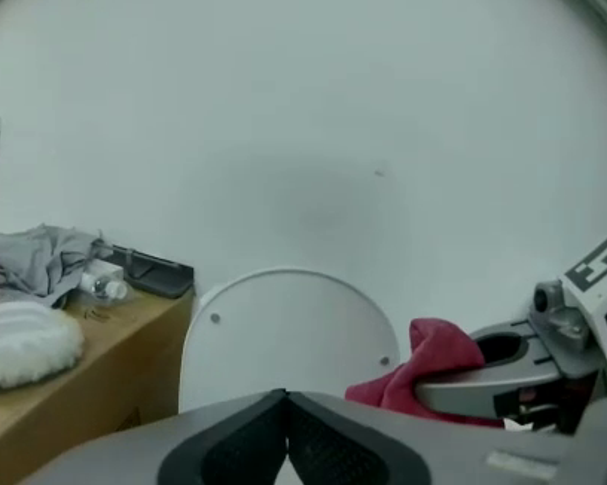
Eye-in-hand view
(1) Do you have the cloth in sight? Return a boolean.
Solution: true
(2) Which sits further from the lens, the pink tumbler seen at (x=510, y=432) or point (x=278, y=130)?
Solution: I can't answer that: there isn't a pink tumbler in the photo.
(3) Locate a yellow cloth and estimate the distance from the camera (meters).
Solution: I don't see any yellow cloth in this image.
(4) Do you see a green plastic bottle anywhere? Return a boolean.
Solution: false
